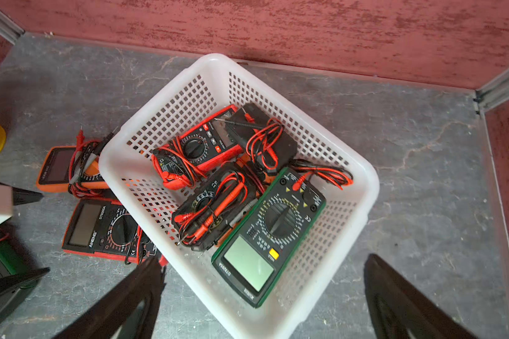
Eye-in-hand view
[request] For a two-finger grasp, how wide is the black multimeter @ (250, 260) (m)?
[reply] Approx. 0.079 metres.
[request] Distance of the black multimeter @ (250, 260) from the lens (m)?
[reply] Approx. 0.283 metres.
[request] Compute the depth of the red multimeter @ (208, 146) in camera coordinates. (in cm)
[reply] Approx. 36.2 centimetres.
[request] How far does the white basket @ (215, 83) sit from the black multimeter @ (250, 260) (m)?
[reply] Approx. 0.292 metres.
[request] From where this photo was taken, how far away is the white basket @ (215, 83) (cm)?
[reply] Approx. 39.7 centimetres.
